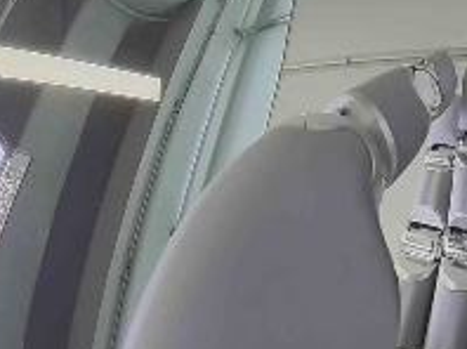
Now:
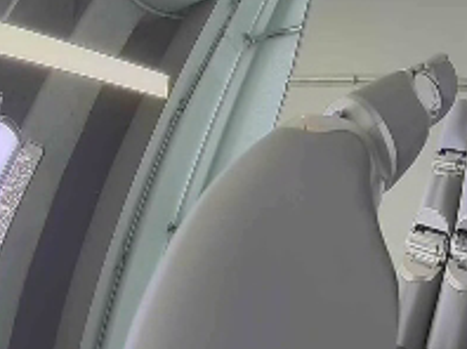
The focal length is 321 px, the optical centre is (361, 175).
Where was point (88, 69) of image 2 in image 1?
[80, 81]
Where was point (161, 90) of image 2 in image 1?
[154, 94]
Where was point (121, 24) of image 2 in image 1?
[109, 33]
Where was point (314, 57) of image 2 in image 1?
[305, 44]
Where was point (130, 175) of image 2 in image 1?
[129, 183]
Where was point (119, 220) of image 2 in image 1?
[120, 229]
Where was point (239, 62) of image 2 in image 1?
[231, 58]
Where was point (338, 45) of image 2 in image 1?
[329, 29]
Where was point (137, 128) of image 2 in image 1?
[133, 135]
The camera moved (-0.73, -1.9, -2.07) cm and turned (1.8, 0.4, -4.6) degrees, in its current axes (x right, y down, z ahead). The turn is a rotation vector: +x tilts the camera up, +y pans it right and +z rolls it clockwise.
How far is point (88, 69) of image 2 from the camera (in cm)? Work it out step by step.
Same point in image 1: (80, 81)
Lens distortion: too large to triangulate
Depth ≈ 100.4 cm
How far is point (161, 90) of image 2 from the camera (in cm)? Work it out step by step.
Same point in image 1: (154, 94)
Lens distortion: too large to triangulate
Depth ≈ 137.0 cm
